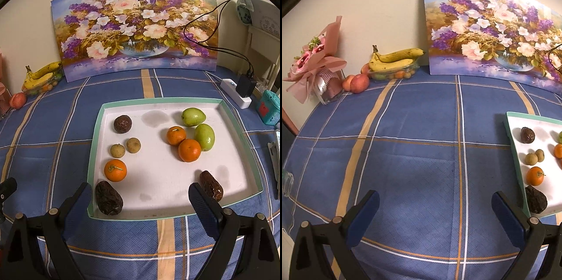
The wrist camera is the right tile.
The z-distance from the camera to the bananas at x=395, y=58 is 42.8 centimetres.
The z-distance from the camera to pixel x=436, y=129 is 28.9 centimetres.
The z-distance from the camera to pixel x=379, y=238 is 17.1 centimetres.
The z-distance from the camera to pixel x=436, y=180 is 22.2 centimetres.
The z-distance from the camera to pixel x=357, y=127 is 33.3 centimetres.
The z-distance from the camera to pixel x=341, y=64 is 33.9 centimetres.
